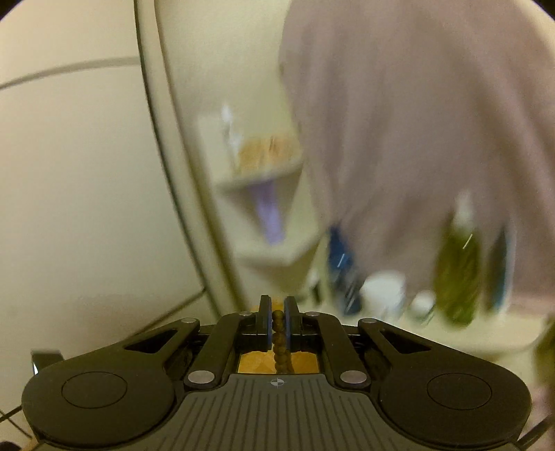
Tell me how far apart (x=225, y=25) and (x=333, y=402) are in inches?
23.78

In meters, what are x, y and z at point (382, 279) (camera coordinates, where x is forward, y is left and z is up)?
(0.365, -0.158, -0.062)

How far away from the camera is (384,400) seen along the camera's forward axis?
0.046 metres

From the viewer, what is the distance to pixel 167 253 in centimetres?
56.8

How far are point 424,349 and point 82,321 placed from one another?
56.9cm

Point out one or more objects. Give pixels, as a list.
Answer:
- necklace beads [279,340]

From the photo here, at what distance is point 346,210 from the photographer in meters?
0.380

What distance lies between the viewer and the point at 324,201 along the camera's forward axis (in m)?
0.397

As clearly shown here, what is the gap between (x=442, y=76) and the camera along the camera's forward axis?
0.220m

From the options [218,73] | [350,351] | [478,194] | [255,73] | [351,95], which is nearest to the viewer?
[350,351]

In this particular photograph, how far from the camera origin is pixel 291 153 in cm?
39.3

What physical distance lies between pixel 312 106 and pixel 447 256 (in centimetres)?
28.1

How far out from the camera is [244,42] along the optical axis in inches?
15.46

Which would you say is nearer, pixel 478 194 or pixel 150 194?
pixel 478 194

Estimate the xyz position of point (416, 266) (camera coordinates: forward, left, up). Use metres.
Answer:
(0.340, -0.203, -0.042)

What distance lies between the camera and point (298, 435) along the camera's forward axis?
0.038 meters

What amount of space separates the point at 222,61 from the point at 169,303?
0.552 metres

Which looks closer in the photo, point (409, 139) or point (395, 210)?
point (409, 139)
